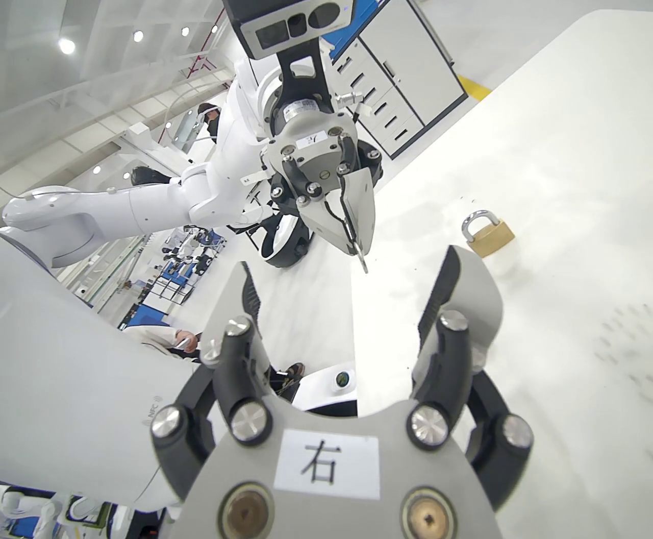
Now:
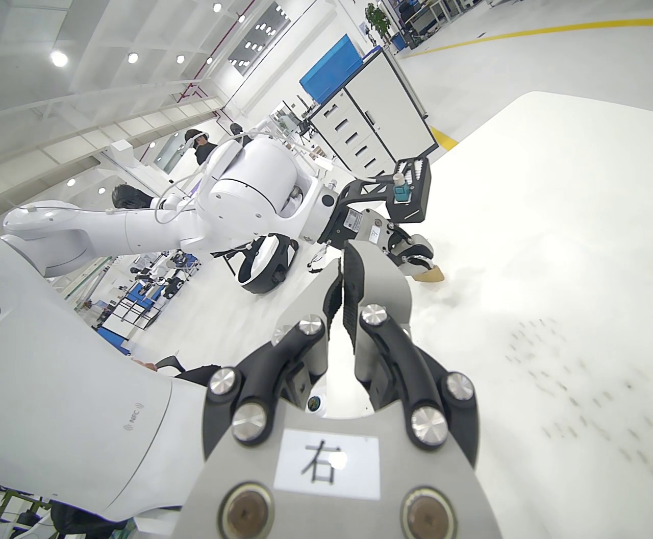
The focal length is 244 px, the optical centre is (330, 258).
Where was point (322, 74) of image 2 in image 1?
hidden
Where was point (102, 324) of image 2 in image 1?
[142, 302]
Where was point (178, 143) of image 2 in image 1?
[192, 120]
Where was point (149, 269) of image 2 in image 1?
[178, 249]
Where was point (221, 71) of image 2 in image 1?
[227, 40]
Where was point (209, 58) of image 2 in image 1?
[214, 27]
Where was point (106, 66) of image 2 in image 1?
[113, 48]
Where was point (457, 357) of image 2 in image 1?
[524, 351]
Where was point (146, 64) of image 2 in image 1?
[151, 40]
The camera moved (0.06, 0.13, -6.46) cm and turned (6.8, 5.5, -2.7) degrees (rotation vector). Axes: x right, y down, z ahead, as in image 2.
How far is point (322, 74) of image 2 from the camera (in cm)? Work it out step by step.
In image 1: hidden, so can't triangulate
Depth by eye ≈ 198.8 cm
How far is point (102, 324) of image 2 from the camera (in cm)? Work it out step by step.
In image 1: (142, 302)
Lens distortion: too large to triangulate
Depth by eye ≈ 432.8 cm
